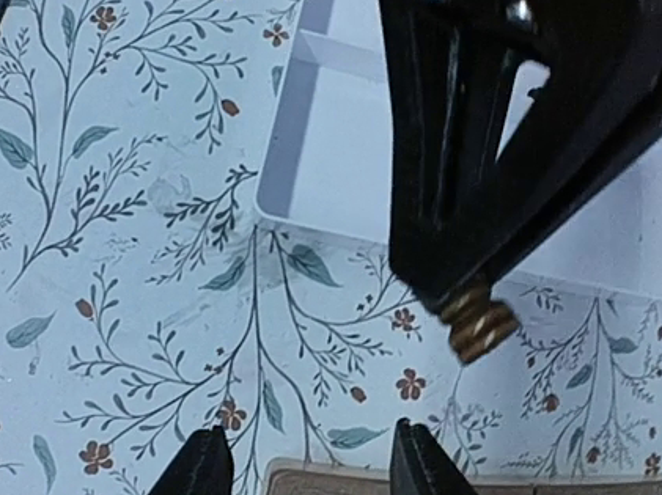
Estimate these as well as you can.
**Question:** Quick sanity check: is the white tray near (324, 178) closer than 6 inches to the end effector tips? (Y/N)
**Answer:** N

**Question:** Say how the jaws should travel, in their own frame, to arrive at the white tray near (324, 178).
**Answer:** right: 0.5 inches, then down: 1.4 inches, then forward: 7.8 inches

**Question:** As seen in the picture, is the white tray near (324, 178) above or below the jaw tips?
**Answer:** above

